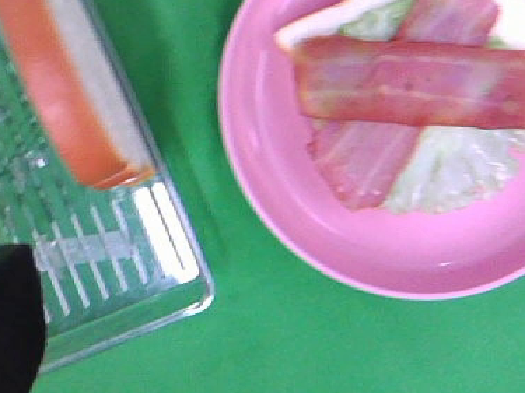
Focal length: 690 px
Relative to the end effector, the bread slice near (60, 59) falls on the left.
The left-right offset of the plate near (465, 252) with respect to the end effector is 8.5 cm to the right.
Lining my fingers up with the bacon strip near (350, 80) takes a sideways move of 2.2 cm to the right.
